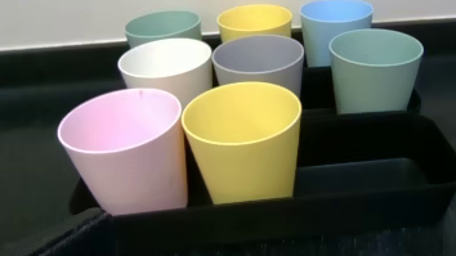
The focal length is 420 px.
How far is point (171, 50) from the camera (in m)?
0.36
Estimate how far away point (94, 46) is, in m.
0.47
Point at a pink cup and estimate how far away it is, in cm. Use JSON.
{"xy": [128, 151], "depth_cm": 23.1}
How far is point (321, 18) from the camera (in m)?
0.43
